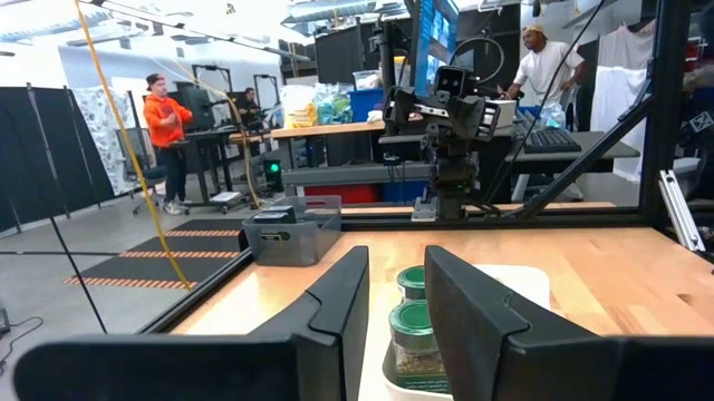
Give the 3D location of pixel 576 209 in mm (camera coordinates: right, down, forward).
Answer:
(443, 11, 736)

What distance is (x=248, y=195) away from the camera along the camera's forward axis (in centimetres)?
467.9

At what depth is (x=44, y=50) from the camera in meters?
4.788

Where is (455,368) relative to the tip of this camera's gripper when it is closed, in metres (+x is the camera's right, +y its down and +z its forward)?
(0.011, 0.018, -0.029)

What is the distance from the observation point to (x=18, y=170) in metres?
4.227

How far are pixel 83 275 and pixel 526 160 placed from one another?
332.2cm

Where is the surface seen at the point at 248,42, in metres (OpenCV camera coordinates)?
(-1.578, -2.278, 5.063)

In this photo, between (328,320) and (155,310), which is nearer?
(328,320)

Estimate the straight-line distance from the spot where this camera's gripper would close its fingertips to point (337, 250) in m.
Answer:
0.589

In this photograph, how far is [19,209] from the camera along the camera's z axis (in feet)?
13.879

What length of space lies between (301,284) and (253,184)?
4.383 metres

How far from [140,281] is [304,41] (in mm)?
3891

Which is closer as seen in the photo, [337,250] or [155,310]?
[337,250]

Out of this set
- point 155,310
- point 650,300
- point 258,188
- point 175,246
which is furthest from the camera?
point 258,188

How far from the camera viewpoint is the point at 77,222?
4.578m

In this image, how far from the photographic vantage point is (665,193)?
0.615 meters

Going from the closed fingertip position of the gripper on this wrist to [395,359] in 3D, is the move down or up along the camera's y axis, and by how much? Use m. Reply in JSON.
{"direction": "down", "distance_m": 0.091}

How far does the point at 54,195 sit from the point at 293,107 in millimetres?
4032

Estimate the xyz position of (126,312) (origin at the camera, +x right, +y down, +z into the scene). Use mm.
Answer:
(-1463, 678, 2242)

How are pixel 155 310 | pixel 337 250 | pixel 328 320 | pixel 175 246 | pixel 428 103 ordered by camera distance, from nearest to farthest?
pixel 328 320, pixel 428 103, pixel 337 250, pixel 155 310, pixel 175 246

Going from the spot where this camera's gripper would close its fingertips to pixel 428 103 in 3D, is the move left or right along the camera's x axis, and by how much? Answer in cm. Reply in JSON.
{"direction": "right", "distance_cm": 10.2}

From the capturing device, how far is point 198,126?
14.013 feet

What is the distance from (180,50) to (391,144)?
5.090m

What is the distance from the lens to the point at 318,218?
77.6 centimetres

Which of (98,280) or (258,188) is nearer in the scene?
(98,280)

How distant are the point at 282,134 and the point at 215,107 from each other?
2.787 meters

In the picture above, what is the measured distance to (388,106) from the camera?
608 mm
